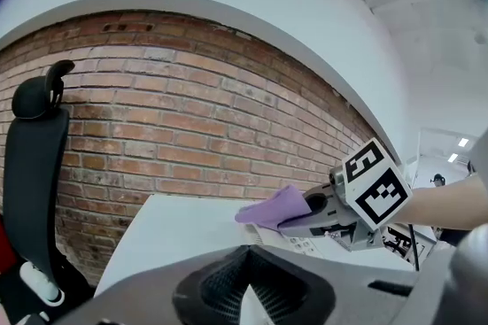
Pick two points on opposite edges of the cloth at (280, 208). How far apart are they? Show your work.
Physical span: about 9.8 cm
Endpoints: (250, 223), (304, 197)
Apparent span = sqrt((304 - 250)^2 + (223 - 197)^2) = 60 px
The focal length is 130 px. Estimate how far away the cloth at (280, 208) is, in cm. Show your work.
Depth = focal length * physical span / apparent span = 130 * 9.8 / 60 = 21.2 cm
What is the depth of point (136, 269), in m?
0.162
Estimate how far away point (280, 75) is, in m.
0.499
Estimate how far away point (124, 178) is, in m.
0.385
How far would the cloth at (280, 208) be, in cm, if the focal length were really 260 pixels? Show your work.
Depth = focal length * physical span / apparent span = 260 * 9.8 / 60 = 42.5 cm
